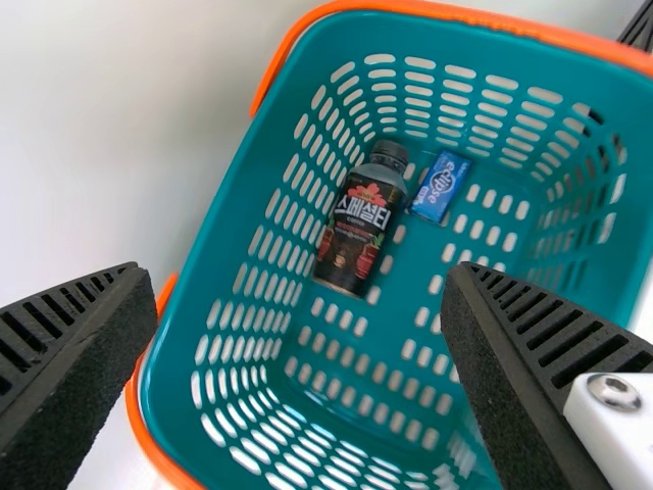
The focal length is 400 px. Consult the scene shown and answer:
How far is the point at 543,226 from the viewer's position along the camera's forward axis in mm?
388

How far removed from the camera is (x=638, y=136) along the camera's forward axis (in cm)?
26.0

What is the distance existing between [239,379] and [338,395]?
0.118 metres

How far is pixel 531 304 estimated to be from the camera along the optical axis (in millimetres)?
94

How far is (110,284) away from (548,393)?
0.343ft

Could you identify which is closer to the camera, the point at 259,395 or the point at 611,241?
the point at 611,241

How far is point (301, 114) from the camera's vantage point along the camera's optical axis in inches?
12.72

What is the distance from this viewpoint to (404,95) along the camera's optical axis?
1.239 ft

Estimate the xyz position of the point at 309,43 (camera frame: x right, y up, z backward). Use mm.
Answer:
(-13, 145, -295)

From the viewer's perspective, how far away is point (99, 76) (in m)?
0.341

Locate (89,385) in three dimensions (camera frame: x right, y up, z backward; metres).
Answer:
(-0.050, -0.031, -0.083)

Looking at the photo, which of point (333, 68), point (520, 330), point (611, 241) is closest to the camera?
point (520, 330)

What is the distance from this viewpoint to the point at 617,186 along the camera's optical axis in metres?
0.270

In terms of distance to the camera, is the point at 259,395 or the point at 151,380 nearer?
the point at 151,380

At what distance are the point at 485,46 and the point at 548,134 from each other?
109 millimetres

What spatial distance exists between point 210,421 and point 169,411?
46 millimetres

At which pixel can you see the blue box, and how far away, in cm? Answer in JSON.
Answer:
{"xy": [440, 187], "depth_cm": 42.8}

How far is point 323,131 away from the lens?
364 millimetres
